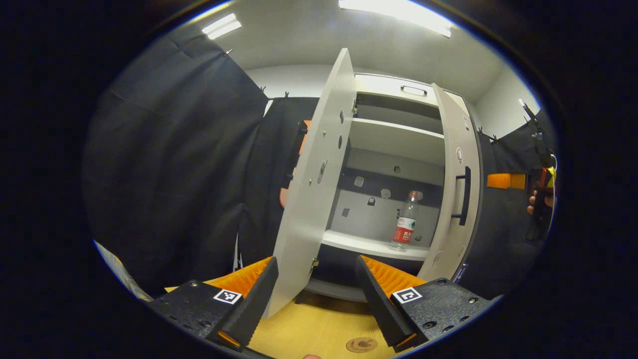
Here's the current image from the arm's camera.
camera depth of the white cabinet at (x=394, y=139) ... 547 mm
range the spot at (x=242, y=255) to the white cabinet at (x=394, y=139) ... 1175 mm
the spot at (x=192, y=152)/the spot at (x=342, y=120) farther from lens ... The spot at (x=192, y=152)
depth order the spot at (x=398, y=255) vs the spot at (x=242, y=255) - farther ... The spot at (x=242, y=255)
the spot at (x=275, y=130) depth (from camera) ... 1120 mm
